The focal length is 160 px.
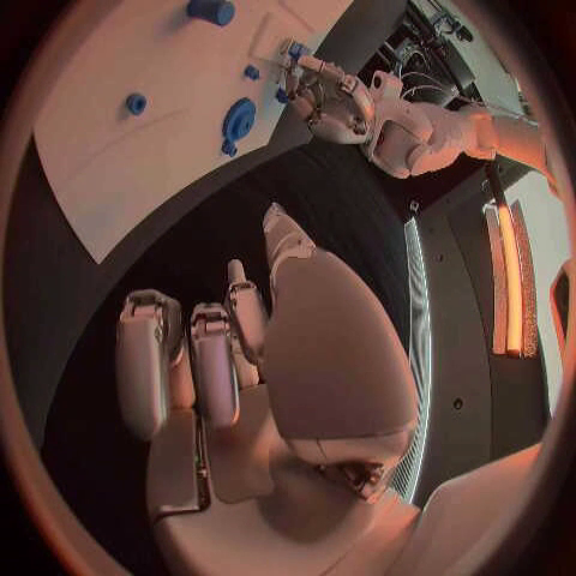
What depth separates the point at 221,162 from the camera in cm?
25.1

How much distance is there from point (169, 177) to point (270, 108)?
0.218 m

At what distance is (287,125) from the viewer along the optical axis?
361 millimetres

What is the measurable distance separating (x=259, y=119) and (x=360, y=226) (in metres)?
1.276

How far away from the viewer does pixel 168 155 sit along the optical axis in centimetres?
14.1

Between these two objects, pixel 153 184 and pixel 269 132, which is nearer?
pixel 153 184

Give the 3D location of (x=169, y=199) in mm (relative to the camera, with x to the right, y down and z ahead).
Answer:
(-188, -117, 212)

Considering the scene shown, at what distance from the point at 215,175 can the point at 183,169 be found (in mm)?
111

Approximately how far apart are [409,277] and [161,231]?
2.322 m

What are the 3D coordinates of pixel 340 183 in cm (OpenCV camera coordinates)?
(51.7, -76.9, 130.3)

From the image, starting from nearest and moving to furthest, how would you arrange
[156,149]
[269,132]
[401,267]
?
1. [156,149]
2. [269,132]
3. [401,267]

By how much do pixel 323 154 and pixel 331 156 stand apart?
14.0 cm

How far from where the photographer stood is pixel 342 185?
1317mm

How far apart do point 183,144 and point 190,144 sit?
1.3cm

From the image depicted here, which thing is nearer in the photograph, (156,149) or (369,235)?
(156,149)

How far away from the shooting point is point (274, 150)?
1.409 feet

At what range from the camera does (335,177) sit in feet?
4.218

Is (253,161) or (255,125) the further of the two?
(253,161)

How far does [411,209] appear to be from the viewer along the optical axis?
81.10 inches

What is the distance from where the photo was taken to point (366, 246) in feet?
4.103

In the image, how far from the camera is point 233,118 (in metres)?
0.175

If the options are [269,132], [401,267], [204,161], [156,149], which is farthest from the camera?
[401,267]

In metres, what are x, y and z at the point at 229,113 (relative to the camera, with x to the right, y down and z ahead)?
(-0.077, -0.200, 0.171)
